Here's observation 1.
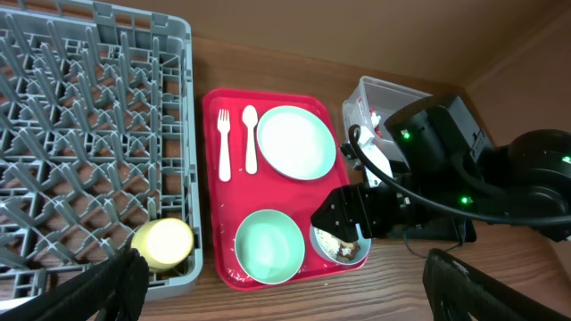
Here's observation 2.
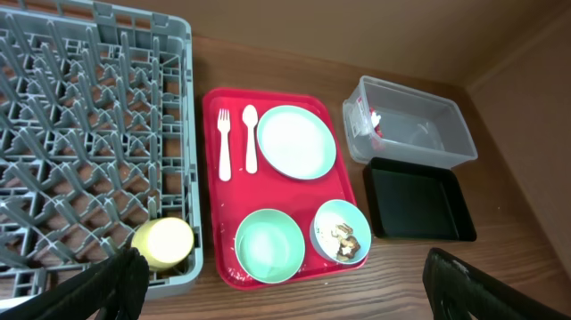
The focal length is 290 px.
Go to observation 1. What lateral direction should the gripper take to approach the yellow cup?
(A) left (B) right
A
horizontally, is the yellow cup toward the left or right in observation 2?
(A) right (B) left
B
